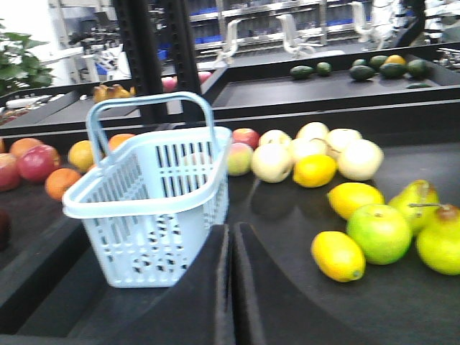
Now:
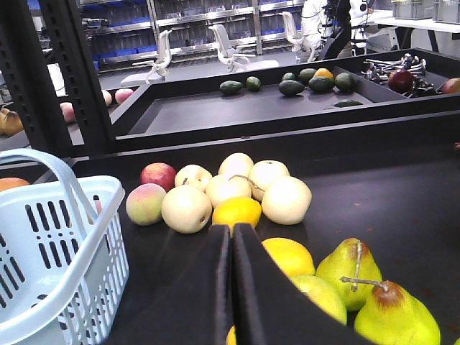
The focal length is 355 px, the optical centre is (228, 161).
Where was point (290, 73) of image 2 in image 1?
[361, 59]
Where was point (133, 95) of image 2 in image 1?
[213, 77]
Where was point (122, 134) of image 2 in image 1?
hidden
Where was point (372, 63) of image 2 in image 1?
[446, 52]
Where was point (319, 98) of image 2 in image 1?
[389, 83]
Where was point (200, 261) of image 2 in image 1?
on the gripper
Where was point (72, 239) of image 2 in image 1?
[187, 175]
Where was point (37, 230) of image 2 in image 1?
[162, 166]
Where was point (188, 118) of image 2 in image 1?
[262, 98]
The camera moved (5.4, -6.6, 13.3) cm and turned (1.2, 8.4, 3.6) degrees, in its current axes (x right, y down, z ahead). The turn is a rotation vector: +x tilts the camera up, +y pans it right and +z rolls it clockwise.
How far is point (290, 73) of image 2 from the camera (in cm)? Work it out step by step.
Match in image 1: (361, 59)
Lens distortion: small
Corrected for the turn = (361, 59) rotated by (-1.2, -8.4, -3.6) degrees = (298, 65)
Parallax in x = 298 − 290 = 8 px, too small to triangulate
Depth ≈ 149.1 cm
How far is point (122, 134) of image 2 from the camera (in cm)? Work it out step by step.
Match in image 1: hidden, so can't triangulate
Depth ≈ 112.7 cm
